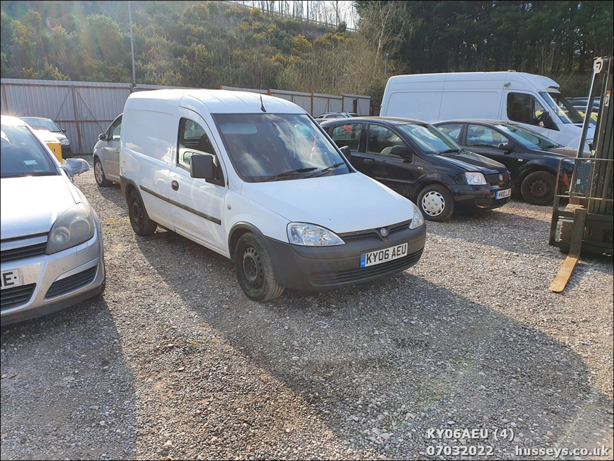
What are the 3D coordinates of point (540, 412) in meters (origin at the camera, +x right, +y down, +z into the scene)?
(1.33, 1.04, 2.45)

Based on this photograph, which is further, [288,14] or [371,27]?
[288,14]

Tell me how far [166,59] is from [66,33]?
8262 millimetres

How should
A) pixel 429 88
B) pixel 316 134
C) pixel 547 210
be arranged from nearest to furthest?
1. pixel 316 134
2. pixel 547 210
3. pixel 429 88

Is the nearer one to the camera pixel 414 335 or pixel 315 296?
pixel 414 335

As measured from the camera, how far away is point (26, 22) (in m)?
1.88

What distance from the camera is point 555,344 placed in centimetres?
316

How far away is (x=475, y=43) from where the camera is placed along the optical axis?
8.24 ft

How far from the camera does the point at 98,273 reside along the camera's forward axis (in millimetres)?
3430

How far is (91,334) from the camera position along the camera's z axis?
3.28 m

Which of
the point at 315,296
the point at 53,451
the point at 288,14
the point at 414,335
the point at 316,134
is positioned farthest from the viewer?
the point at 288,14

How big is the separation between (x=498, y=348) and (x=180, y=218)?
3.42m

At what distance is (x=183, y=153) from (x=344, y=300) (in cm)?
234

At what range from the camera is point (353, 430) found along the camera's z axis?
7.95ft

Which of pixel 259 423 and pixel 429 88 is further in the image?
pixel 429 88

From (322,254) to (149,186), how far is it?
9.32 feet

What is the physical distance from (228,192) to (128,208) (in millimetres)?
2762

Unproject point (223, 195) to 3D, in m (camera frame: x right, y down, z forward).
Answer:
(-0.80, -0.33, 4.12)

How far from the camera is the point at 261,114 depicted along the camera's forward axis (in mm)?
4598

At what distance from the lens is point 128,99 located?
587 cm

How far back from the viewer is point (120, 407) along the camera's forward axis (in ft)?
8.27

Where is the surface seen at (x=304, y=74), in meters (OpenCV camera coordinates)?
(-0.15, -8.73, 24.17)

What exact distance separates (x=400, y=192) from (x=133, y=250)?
4.27 metres
